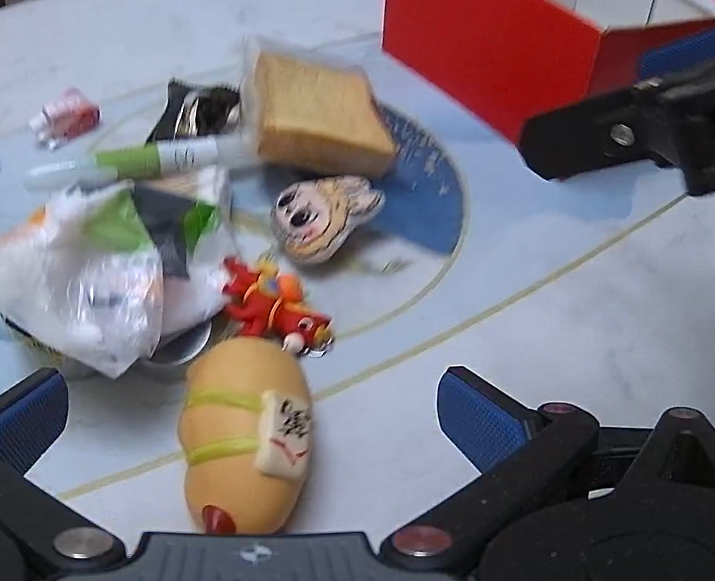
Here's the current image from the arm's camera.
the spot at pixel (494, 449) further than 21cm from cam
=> No.
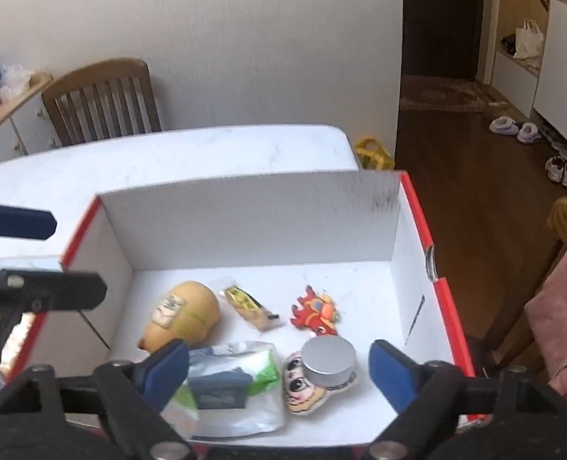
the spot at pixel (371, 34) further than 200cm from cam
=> No.
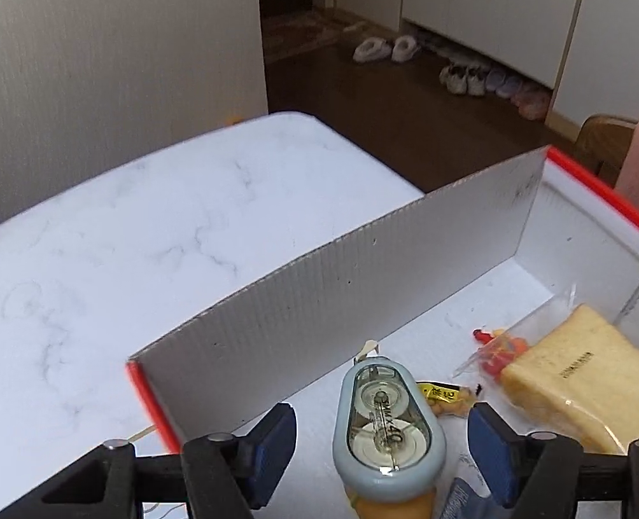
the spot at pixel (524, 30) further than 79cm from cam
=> Yes.
